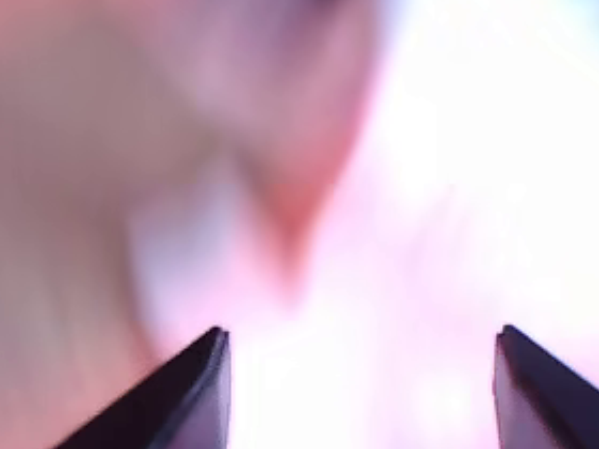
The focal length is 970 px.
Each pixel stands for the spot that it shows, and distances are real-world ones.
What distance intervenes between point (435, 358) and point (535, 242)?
0.119 feet

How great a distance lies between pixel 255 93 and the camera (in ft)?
0.823

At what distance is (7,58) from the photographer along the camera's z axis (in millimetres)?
266

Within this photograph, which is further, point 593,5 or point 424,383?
point 593,5

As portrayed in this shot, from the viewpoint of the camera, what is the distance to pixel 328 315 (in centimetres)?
22.3

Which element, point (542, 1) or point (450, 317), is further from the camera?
point (542, 1)

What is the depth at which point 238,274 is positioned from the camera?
0.755 ft

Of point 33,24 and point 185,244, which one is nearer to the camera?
point 185,244

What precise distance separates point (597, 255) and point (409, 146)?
0.171 feet

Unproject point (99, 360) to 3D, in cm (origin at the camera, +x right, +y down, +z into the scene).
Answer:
(-4.5, 3.1, 22.7)

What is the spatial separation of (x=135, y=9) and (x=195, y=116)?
0.040 meters

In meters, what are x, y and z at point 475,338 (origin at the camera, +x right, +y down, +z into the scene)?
(0.039, 0.025, 0.215)

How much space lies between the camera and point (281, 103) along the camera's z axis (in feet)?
0.814

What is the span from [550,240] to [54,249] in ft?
0.390

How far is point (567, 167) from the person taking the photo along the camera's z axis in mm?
229

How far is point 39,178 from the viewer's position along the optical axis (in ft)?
0.817

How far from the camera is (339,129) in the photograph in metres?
0.243

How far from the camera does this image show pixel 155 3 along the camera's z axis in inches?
10.52

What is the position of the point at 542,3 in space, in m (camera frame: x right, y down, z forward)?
(0.064, -0.059, 0.251)

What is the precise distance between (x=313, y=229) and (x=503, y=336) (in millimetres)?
110

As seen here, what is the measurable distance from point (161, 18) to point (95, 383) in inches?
3.98
